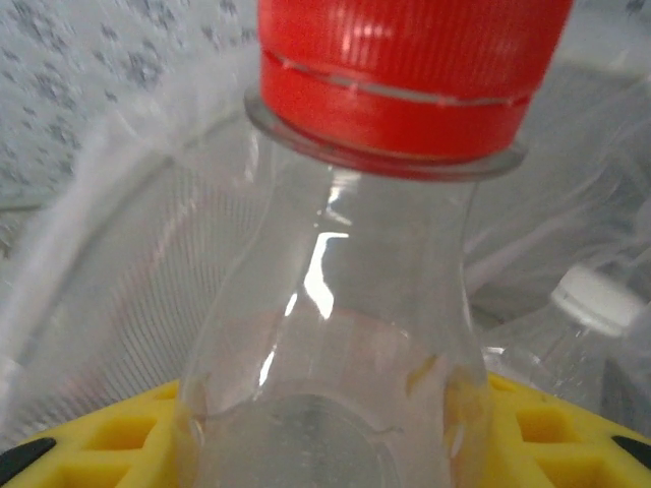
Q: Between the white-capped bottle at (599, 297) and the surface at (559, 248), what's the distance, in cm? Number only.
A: 2.8
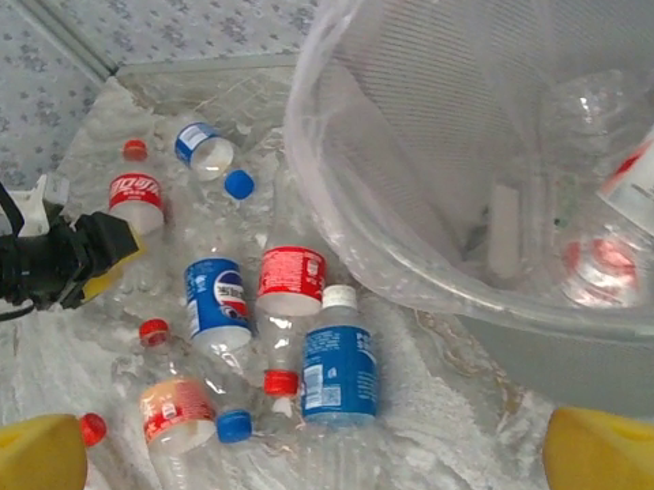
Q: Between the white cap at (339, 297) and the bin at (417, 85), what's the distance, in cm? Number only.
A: 21.1
